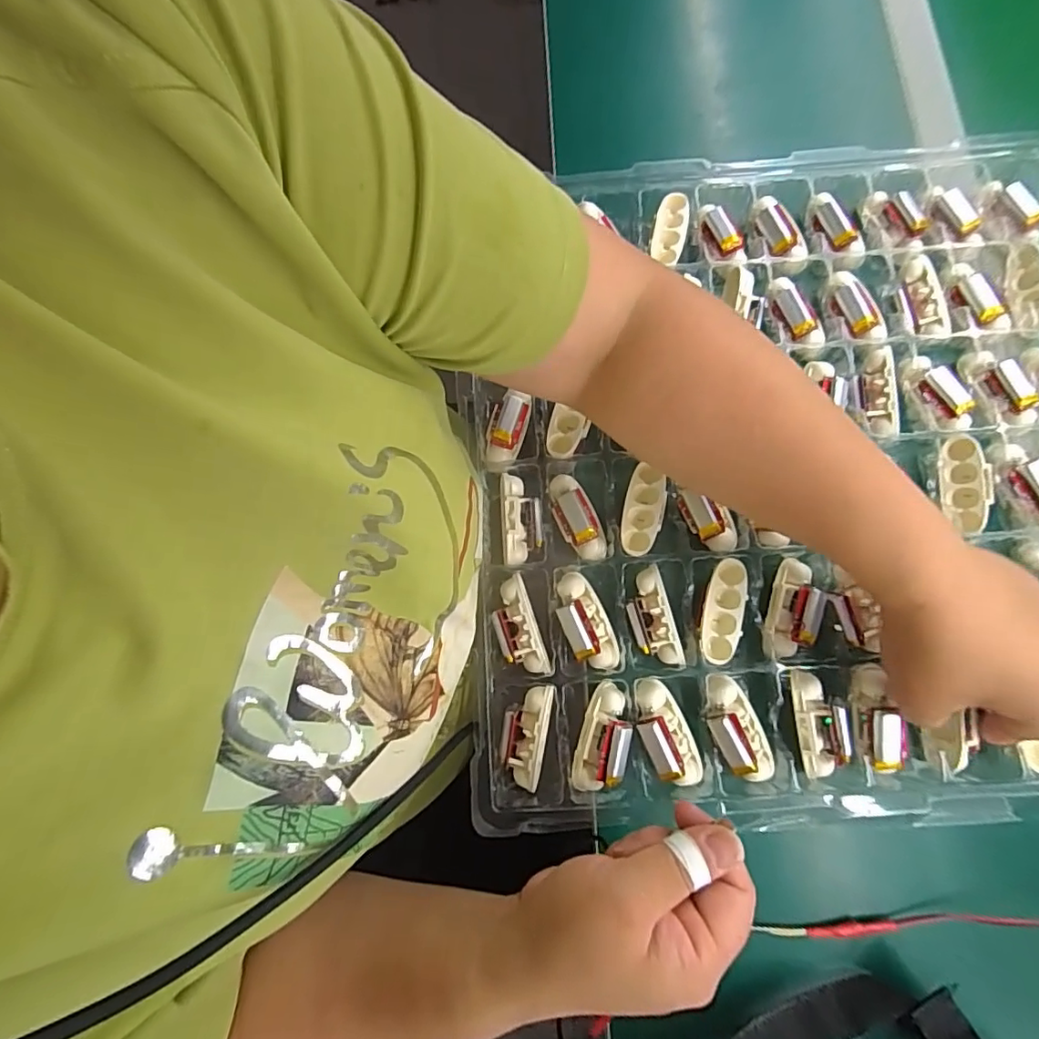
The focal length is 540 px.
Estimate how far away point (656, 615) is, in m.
0.336
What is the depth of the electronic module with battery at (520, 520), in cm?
37.0
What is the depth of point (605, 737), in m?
0.319
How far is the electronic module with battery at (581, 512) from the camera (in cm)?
36.4
